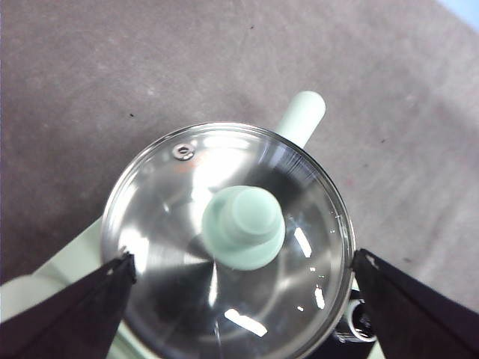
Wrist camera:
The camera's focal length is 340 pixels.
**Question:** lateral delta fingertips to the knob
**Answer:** 2 mm to the left.

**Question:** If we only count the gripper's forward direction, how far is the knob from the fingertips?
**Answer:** Approx. 46 mm.

